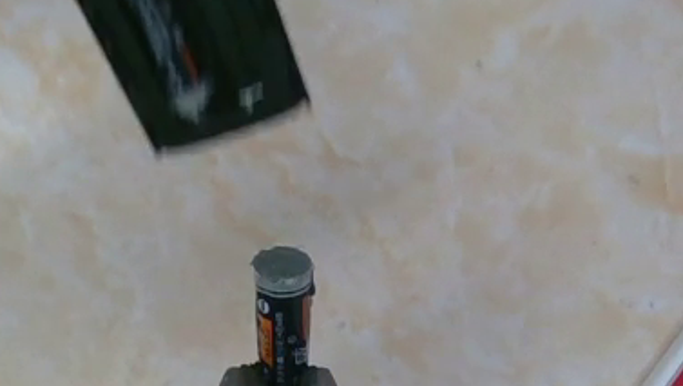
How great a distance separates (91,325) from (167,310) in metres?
0.04

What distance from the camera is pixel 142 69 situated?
17.1 centimetres

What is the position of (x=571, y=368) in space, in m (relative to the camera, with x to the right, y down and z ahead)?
(0.115, 0.089, 0.392)

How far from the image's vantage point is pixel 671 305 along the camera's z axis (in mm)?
407

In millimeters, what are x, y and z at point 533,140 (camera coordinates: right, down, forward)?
(99, -26, 418)

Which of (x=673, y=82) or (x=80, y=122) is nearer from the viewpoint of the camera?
(x=80, y=122)

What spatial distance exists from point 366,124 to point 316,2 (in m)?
0.07

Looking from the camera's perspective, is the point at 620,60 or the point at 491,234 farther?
the point at 620,60

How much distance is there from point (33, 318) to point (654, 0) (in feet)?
1.20

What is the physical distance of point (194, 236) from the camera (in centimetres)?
38.1

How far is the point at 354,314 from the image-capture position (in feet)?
1.26

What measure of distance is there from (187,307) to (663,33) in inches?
11.60

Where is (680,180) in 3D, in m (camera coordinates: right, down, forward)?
(0.179, -0.006, 0.424)

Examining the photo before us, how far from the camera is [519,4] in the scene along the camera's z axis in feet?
1.43

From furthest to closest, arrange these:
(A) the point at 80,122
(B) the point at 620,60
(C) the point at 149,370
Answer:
1. (B) the point at 620,60
2. (A) the point at 80,122
3. (C) the point at 149,370

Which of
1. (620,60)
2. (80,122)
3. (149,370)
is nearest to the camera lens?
(149,370)

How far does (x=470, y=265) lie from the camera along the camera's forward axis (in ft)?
1.30

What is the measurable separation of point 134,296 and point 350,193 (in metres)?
0.12

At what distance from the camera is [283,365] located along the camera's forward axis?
0.445ft

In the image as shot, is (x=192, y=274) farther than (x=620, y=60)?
No

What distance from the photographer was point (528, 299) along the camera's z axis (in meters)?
0.40

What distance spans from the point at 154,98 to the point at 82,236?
220mm

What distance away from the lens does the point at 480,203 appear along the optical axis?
0.41 m
